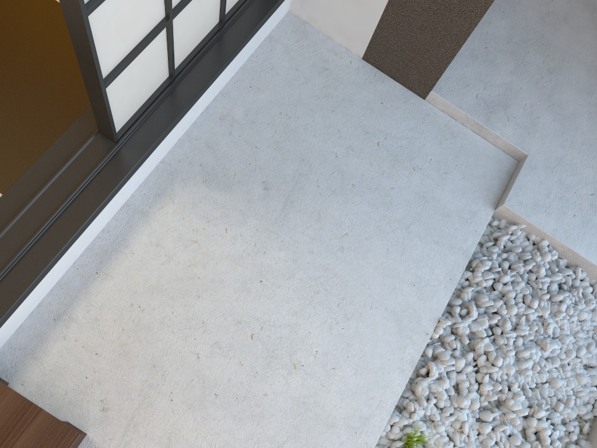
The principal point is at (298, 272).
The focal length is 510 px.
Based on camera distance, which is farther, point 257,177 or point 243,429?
point 257,177

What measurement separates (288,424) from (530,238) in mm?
1204

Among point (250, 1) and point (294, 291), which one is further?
point (250, 1)

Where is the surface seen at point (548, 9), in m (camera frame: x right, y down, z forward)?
(1.14, -1.20, 2.35)

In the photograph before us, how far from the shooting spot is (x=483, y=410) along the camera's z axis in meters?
1.82

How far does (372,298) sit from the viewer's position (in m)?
1.83

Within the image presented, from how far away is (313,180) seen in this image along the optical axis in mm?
1920

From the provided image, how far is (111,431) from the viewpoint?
1.54 m

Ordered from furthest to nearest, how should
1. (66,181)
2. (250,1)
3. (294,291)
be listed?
(250,1) → (294,291) → (66,181)

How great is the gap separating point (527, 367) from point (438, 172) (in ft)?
2.65

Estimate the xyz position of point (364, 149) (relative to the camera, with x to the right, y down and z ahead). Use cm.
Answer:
(26, -48, 200)

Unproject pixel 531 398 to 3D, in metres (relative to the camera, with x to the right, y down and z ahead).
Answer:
(0.85, 0.46, 1.87)

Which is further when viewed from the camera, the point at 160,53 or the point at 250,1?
the point at 250,1

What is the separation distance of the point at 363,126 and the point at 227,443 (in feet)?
4.21

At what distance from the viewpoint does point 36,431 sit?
1.41 m

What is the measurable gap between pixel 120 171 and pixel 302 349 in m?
0.83

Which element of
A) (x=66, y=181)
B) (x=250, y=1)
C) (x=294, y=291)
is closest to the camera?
(x=66, y=181)

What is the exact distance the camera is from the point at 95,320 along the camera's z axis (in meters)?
1.62

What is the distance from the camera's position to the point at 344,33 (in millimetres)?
2075

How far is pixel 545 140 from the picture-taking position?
2120 millimetres

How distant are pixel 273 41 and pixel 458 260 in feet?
3.73

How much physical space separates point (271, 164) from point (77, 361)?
95cm

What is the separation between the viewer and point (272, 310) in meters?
1.74
